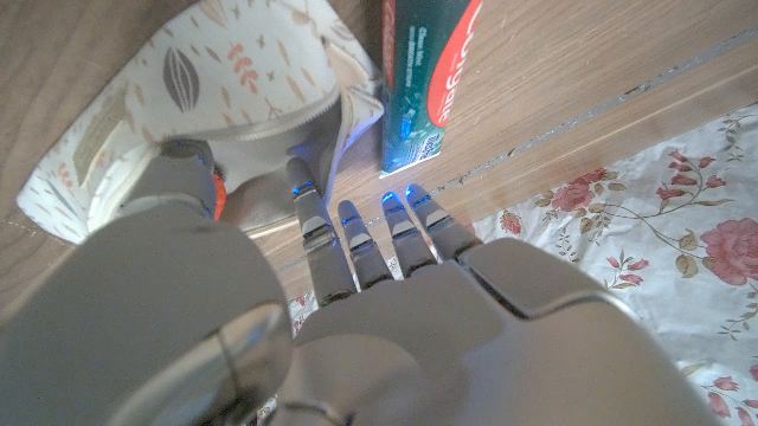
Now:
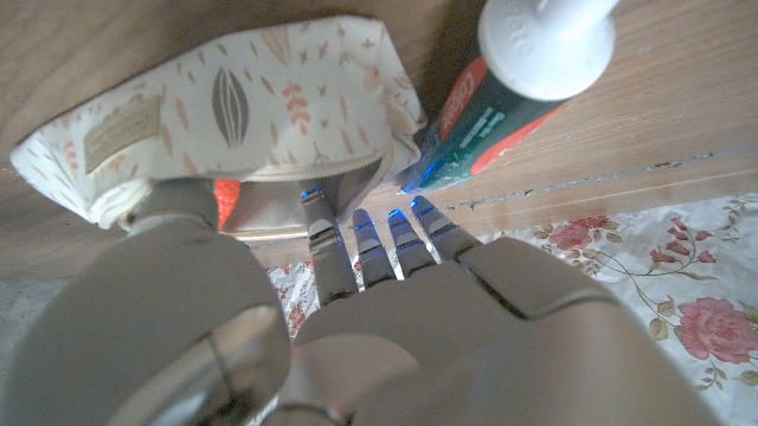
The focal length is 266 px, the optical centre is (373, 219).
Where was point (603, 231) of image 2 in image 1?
[604, 183]
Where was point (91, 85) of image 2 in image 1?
[69, 108]
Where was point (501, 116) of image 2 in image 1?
[424, 31]
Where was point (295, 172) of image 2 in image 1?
[252, 131]
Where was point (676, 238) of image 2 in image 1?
[679, 171]
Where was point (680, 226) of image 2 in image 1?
[680, 159]
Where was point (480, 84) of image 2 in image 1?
[396, 7]
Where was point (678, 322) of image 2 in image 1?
[704, 253]
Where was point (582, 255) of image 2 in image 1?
[588, 211]
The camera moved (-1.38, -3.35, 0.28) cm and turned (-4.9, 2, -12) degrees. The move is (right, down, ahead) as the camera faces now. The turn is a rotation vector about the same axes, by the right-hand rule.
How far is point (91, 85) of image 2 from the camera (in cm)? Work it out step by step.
Match in image 1: (69, 108)
Lens distortion: small, but non-square pixels can throw off triangulation
Depth ≈ 10.4 cm
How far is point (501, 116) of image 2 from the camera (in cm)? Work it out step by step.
Match in image 1: (424, 31)
Lens distortion: small, but non-square pixels can throw off triangulation
Depth ≈ 8.7 cm
